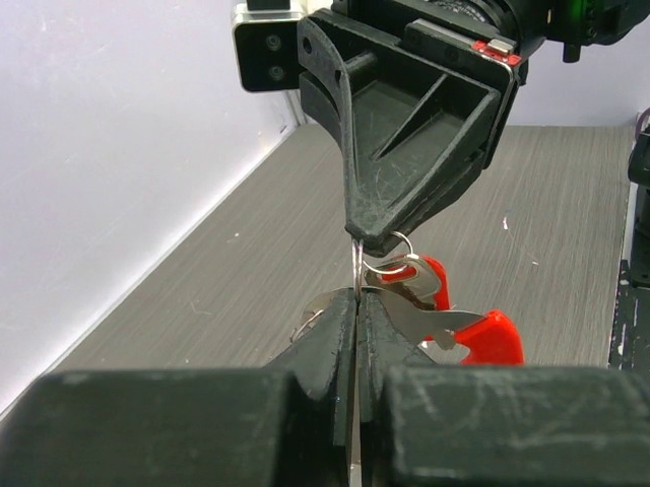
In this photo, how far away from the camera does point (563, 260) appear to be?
21.21 inches

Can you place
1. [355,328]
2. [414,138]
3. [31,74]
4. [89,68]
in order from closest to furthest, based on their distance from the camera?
[355,328] < [414,138] < [31,74] < [89,68]

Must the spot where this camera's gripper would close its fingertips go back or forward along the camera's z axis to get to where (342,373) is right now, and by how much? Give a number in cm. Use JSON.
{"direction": "back", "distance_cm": 6.5}

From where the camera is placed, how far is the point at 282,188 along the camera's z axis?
2.888 feet

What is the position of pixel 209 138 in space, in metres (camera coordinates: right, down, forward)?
(-0.229, -0.211, 0.904)

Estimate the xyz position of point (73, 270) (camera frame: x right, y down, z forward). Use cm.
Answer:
(-39.5, 4.3, 72.4)

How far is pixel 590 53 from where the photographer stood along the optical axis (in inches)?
26.99

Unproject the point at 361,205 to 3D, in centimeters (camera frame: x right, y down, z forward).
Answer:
(1.3, -1.3, 15.0)

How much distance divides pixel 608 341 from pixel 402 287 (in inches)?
16.31

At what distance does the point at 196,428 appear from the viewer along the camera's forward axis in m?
0.033

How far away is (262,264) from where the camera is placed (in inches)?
28.29

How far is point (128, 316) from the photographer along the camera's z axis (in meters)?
0.722

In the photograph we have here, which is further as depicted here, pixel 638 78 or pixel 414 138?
pixel 638 78

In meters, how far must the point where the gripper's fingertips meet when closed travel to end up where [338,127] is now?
0.092

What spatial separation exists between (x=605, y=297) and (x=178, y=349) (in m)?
0.558

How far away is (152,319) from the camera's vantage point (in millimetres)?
698

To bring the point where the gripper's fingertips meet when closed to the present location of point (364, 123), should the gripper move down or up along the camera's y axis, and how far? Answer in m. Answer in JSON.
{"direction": "up", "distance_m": 0.067}

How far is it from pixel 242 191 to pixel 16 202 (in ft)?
1.246

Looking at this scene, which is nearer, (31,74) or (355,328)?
(355,328)

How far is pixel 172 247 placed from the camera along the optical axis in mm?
837

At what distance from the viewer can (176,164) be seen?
0.849m

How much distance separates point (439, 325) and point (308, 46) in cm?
14.2

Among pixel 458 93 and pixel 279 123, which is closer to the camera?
pixel 458 93

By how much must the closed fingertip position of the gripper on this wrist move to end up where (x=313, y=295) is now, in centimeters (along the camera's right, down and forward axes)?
(-2.6, 5.6, 48.2)

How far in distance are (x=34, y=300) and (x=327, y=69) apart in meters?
0.672

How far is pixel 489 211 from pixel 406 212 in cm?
55.0

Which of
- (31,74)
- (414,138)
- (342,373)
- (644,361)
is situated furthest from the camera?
(31,74)
